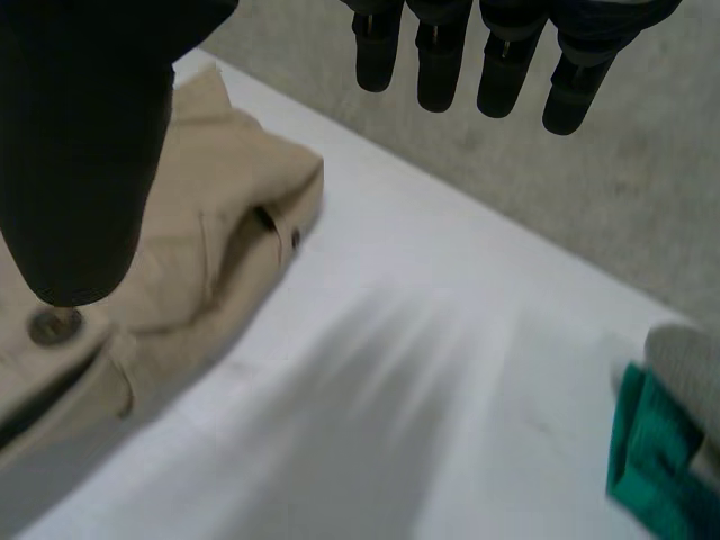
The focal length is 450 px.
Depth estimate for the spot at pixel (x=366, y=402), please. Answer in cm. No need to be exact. Estimated at 26 centimeters.
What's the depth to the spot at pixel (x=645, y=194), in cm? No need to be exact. 56 centimeters or so.
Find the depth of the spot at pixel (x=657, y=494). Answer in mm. Depth: 254 millimeters.
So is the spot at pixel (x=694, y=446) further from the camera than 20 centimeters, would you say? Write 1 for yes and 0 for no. 1
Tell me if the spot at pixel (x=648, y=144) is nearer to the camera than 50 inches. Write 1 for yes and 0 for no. 1
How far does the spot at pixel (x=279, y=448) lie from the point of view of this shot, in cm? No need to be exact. Approximately 22 centimeters.
